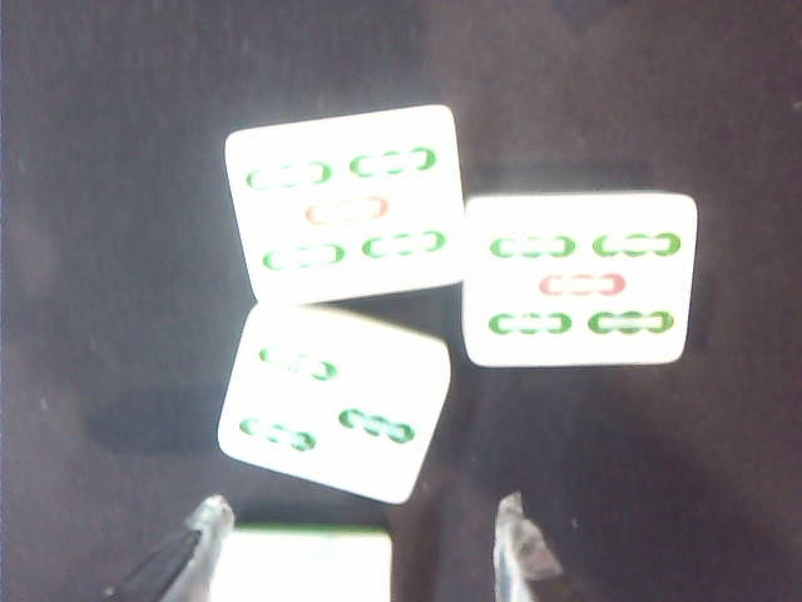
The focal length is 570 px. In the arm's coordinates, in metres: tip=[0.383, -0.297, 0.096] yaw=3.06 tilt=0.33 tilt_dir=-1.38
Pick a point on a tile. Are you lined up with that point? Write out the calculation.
Tile: at (307, 567)
Going straight down, the gripper lands at: (383, 444)
Offset right in the image ≈ -0.021 m
Offset up in the image ≈ -0.041 m
Image right, in the arm's axes = (cos(yaw), sin(yaw)) = (cos(3.06), sin(3.06)) = (-0.997, 0.082)
Image up, in the arm's axes = (-sin(yaw), cos(yaw)) = (-0.082, -0.997)
Move = offset right * image right + offset up * image up = -0.021 * (-0.997, 0.082) + (-0.041) * (-0.082, -0.997) = (0.024, 0.039) m
New position = tip + move = (0.383, -0.297) + (0.024, 0.039) = (0.407, -0.258) m
Distance to move = sqrt(0.024^2 + 0.039^2) = 0.046 m
Lined up (within 0.02 m)? 0.046 >= 0.02, so no
